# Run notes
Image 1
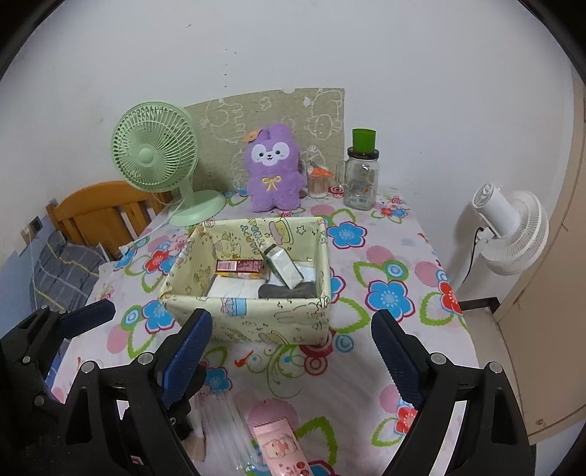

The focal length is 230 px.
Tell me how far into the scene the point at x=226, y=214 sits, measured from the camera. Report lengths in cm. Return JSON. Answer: {"answer_cm": 55.0}
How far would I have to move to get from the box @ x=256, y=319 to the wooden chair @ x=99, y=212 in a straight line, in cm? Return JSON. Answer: {"answer_cm": 93.5}
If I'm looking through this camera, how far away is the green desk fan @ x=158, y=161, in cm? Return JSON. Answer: {"answer_cm": 37.5}
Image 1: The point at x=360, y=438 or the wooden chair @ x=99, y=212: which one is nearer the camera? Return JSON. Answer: {"answer": "point at x=360, y=438"}
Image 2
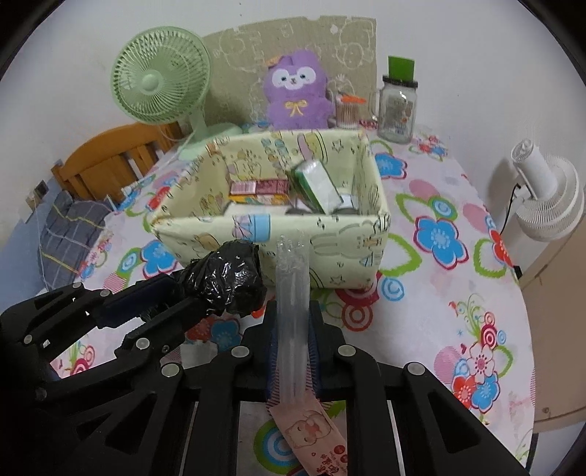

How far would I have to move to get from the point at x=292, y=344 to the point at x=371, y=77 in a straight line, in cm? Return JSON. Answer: {"answer_cm": 56.7}
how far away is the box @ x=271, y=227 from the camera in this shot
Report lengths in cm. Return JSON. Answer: {"answer_cm": 15.0}
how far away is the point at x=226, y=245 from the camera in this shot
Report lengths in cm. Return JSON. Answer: {"answer_cm": 13.4}
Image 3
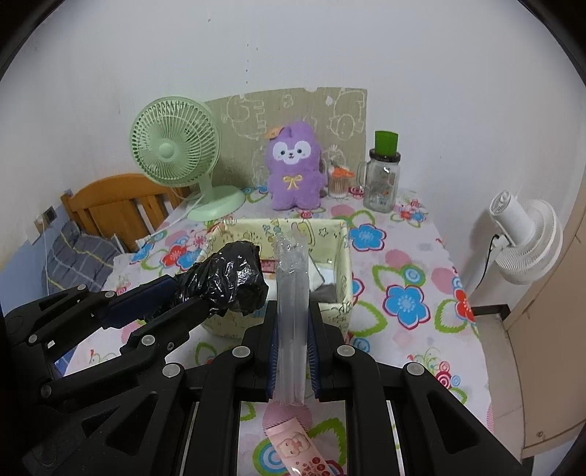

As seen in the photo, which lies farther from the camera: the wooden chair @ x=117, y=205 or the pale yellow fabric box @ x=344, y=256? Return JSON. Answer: {"answer": "wooden chair"}
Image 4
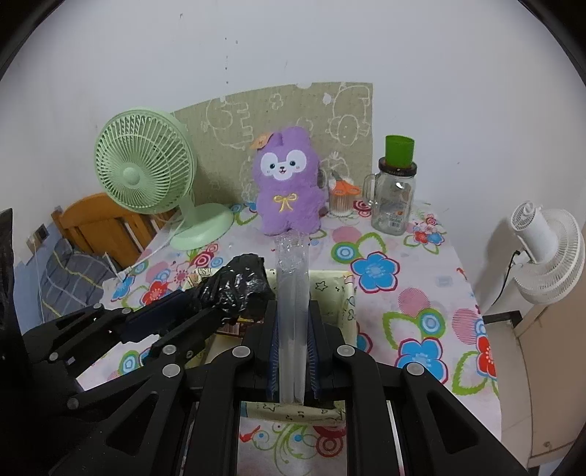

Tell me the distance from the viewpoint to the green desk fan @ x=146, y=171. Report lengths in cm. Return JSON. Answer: {"answer_cm": 29.8}
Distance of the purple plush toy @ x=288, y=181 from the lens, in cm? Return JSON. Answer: {"answer_cm": 40.6}
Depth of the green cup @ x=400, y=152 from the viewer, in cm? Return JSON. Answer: {"answer_cm": 31.5}
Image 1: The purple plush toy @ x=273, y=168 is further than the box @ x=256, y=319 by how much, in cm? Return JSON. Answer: {"answer_cm": 26.3}
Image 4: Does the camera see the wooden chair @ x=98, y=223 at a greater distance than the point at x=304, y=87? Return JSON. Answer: {"answer": true}
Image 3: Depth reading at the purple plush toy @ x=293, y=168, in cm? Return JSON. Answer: {"answer_cm": 49.0}
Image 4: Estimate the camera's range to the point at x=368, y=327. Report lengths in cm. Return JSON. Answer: {"answer_cm": 28.3}
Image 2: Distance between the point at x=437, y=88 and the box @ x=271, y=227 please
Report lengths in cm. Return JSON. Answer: {"answer_cm": 57.7}
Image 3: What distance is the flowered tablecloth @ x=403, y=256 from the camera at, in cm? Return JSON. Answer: {"answer_cm": 38.6}
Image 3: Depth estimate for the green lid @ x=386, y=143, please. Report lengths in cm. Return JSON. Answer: {"answer_cm": 40.2}
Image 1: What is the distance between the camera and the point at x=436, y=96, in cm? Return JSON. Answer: {"answer_cm": 40.6}
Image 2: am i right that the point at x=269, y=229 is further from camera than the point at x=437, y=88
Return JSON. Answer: {"answer": false}
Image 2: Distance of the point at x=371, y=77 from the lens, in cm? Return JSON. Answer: {"answer_cm": 39.1}
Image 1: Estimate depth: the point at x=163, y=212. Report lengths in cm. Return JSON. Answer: {"answer_cm": 60.3}
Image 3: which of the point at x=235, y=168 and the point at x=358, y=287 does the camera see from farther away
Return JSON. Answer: {"answer": "point at x=235, y=168"}
